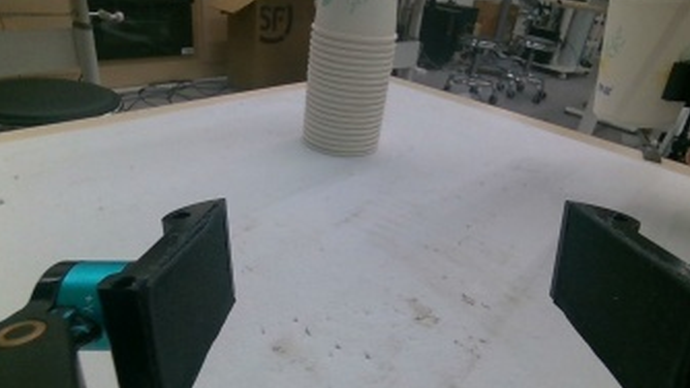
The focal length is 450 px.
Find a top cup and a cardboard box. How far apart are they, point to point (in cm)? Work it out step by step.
Top cup: pixel (358, 1), depth ≈ 34.0 cm
Cardboard box: pixel (269, 9), depth ≈ 244.7 cm
Offset across the image ≈ 110.4 cm
Depth offset = 244.7 − 34.0 = 210.7 cm
Straight-line distance = √(offset across the image² + depth offset²) = √(110.4² + 210.7²) = 237.9 cm
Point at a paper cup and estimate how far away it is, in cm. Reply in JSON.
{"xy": [668, 19], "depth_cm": 26.2}
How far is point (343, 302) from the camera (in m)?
0.233
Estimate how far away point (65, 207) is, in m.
0.275
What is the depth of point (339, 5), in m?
0.344
